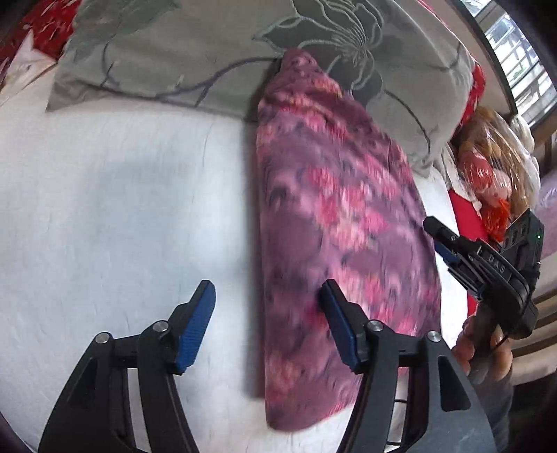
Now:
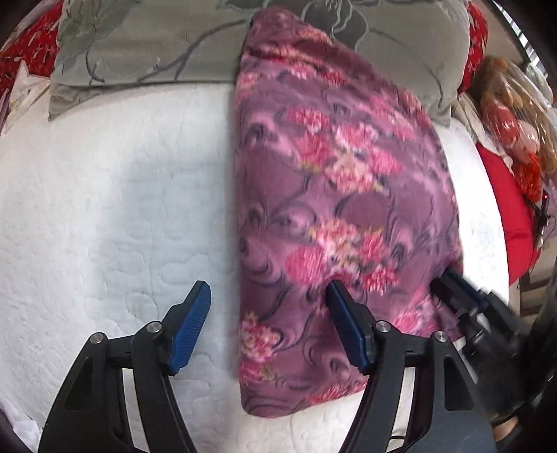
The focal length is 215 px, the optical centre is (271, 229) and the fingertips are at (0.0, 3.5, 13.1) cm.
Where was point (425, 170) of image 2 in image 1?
[405, 222]
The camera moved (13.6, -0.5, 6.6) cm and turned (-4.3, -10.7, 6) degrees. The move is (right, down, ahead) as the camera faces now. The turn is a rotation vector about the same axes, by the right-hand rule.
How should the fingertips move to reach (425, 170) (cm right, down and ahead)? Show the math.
In image 1: (405, 222)
Lens distortion: too large to triangulate
Depth by eye ≈ 14.1 cm
Right of the camera ≈ 12.9 cm
Down from the camera ≈ -5.0 cm
From the fingertips = (right, down, depth) - fingertips = (12.9, -5.0, 14.1) - (0.0, 3.5, 13.1) = (12.9, -8.5, 1.0) cm
Between the fingers? no
